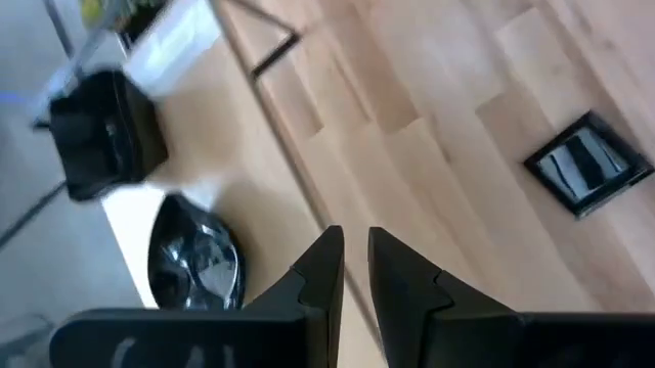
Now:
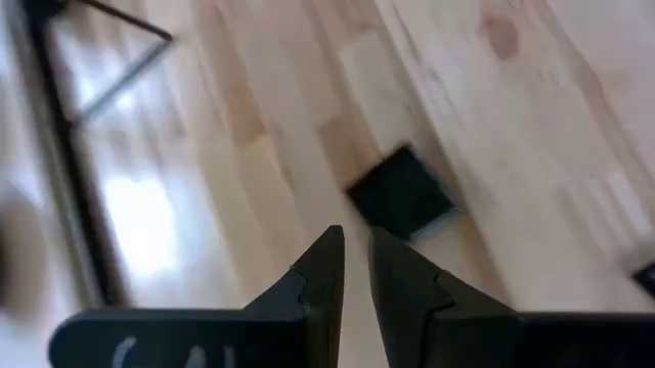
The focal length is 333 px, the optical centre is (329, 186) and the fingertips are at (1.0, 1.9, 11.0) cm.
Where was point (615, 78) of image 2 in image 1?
out of view
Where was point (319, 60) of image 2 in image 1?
[474, 41]
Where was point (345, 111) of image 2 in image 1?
[508, 89]
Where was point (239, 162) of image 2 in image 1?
[390, 148]
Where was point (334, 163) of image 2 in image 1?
[498, 139]
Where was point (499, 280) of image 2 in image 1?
out of view
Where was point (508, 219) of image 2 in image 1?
out of view
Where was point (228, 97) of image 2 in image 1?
[370, 86]
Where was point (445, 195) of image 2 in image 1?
[630, 160]
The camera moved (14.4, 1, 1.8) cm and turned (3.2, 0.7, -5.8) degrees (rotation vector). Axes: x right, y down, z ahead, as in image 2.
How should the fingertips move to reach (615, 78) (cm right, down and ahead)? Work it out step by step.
Match in image 1: out of view, so can't triangulate
Depth by eye ≈ 19.8 cm
Right of the camera ≈ 17.3 cm
Down from the camera ≈ -6.6 cm
Offset = (right, down, depth) - fingertips = (17.3, -6.6, 19.8) - (1.0, 1.9, 11.0) = (16.3, -8.5, 8.8) cm
Would closing now pinch that exact spot? no
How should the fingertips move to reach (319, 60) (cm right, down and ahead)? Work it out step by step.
Match in image 1: (474, 41)
Lens distortion: small
Without the rotation = (474, 41) rotated by (-3.2, -0.7, 5.8) degrees = (479, 78)
Shift in x = 479 - 319 = 160 px
Pixels from centre = 479 - 329 = 150 px
Depth = (focal length · move right - pixels from centre · move ahead) / shift = (333 · 14.4 - 150 · 1.8) / 160 = (4795.2 - 270) / 160 = 4525.2 / 160 = 28.3 cm
Right of the camera = (x - centre x) · depth / focal length = (319 - 329) · 28.3 / 333 = -0.8 cm
Down from the camera = (y - centre y) · depth / focal length = (60 - 186) · 28.3 / 333 = -10.7 cm
Offset = (right, down, depth) - fingertips = (-0.8, -10.7, 28.3) - (1.0, 1.9, 11.0) = (-1.8, -12.6, 17.3) cm
Would closing now pinch that exact spot? no
